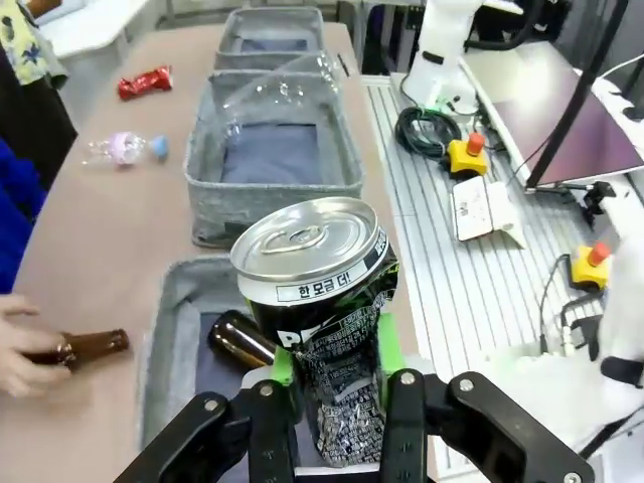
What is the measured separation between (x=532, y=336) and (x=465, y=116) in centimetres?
59.2

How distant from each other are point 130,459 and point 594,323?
763 mm

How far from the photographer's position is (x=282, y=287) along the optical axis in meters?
0.11

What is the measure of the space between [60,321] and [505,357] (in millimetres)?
689

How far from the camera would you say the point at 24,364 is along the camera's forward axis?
271 millimetres

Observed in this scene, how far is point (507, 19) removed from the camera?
173.5cm

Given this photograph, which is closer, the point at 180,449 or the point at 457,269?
the point at 180,449

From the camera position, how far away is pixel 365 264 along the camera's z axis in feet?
0.37

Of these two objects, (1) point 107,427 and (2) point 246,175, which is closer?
(1) point 107,427

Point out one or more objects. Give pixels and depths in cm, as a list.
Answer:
- dark black-and-silver can (320, 292): 10.6 cm

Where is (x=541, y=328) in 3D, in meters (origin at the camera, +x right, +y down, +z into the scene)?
(0.403, 0.149, 0.575)

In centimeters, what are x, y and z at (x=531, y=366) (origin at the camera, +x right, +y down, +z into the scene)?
(31.6, 18.1, 46.8)

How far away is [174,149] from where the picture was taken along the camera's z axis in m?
0.58

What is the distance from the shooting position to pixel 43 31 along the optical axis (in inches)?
38.81

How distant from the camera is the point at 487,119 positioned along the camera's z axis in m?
0.88

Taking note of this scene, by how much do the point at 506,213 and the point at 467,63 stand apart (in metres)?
0.63

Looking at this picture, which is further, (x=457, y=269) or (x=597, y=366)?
(x=457, y=269)

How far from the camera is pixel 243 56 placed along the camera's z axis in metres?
0.61
